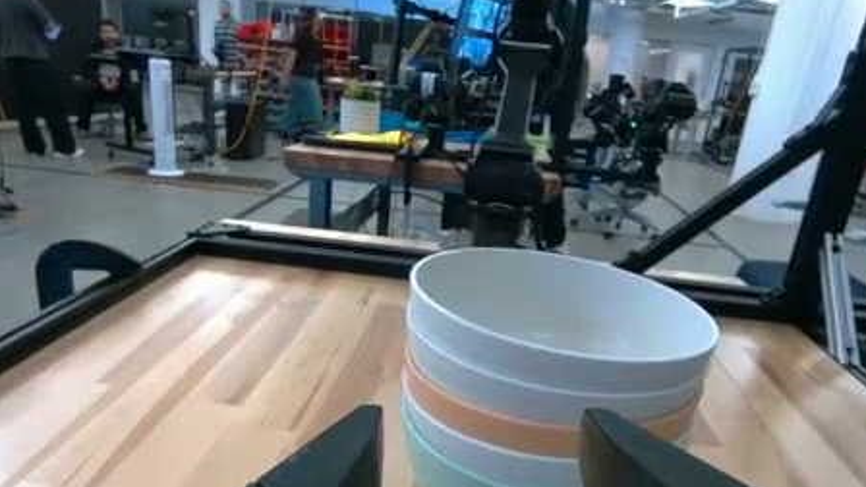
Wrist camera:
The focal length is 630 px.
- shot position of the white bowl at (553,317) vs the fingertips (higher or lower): higher
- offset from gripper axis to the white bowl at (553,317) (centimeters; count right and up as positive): 5.8, -6.3
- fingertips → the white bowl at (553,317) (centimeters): 26.5
